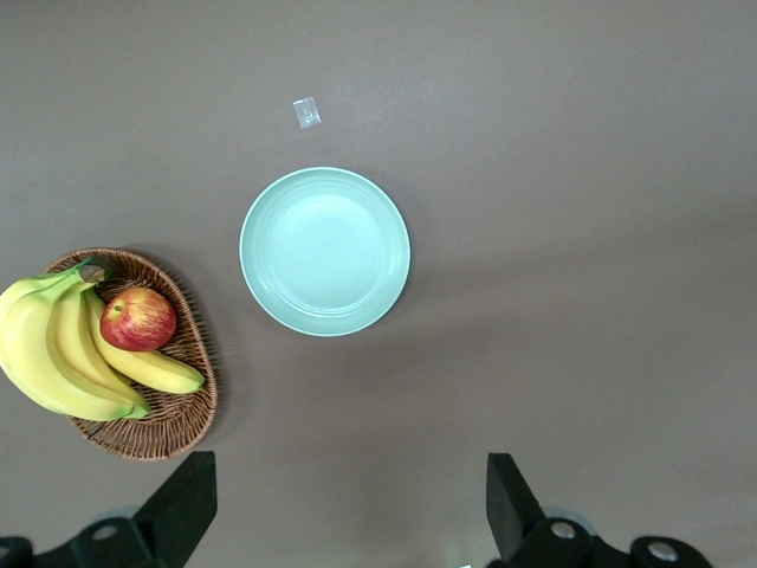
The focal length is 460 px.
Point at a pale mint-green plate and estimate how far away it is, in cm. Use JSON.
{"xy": [324, 243], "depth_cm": 54.7}
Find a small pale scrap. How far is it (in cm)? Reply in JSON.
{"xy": [309, 117], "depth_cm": 52.0}
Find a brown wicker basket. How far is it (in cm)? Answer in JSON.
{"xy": [180, 419], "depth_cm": 60.1}
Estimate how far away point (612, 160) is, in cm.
52.1
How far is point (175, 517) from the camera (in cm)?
12.0
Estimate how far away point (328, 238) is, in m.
0.55
